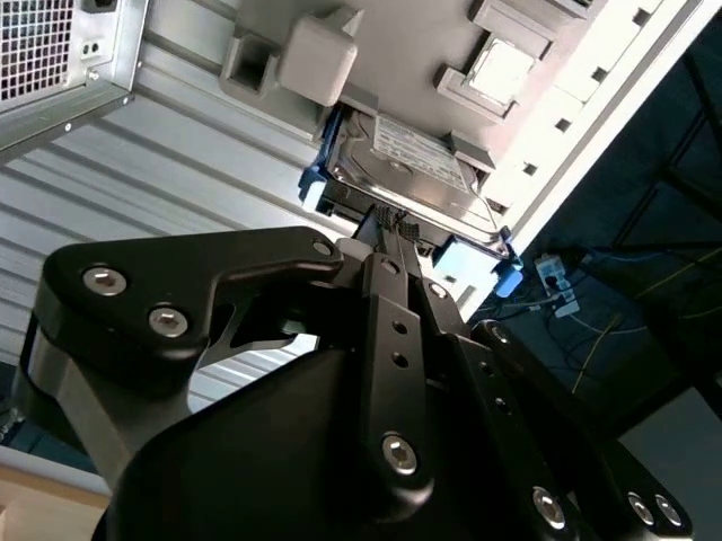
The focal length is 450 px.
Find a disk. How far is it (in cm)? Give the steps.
Location: (417, 168)
Endpoints: (331, 153), (496, 226)
Size in pixels = sqrt((496 - 331)**2 + (226 - 153)**2) = 180 px
Physical size ~ 9.4 cm
Distance = focal length * physical size / size in pixels = 450 * 9.4 / 180 = 23.5 cm
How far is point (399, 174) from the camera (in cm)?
23.4
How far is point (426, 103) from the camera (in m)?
0.324
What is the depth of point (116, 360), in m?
0.068
